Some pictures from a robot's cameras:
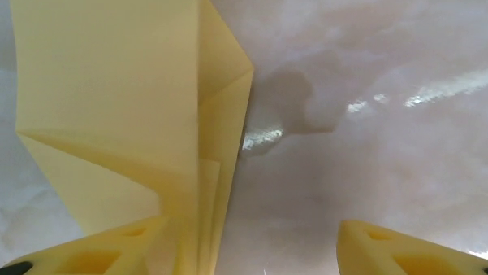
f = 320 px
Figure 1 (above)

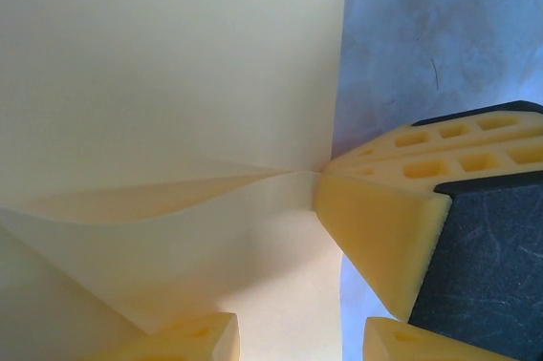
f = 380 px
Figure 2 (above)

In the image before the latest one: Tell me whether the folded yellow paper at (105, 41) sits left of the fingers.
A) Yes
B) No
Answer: A
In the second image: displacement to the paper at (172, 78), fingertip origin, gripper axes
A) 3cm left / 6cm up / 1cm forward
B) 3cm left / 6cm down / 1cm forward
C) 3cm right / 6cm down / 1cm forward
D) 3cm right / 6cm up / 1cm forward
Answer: A
